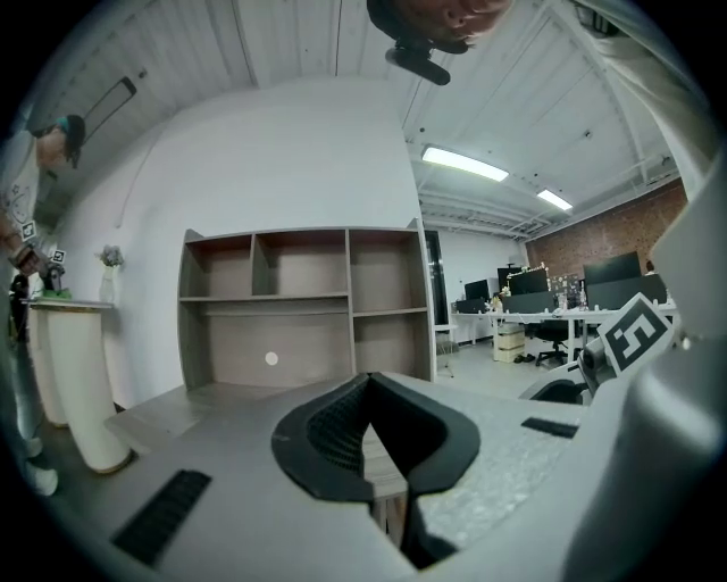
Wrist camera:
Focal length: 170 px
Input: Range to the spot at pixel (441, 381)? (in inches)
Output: 76.5 in
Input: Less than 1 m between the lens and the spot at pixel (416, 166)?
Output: no
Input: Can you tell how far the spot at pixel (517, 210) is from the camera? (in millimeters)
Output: 2856 mm
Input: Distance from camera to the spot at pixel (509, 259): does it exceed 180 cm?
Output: yes
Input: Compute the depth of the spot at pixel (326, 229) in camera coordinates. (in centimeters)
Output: 52.9 cm
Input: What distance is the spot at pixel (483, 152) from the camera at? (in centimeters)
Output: 169.7 cm
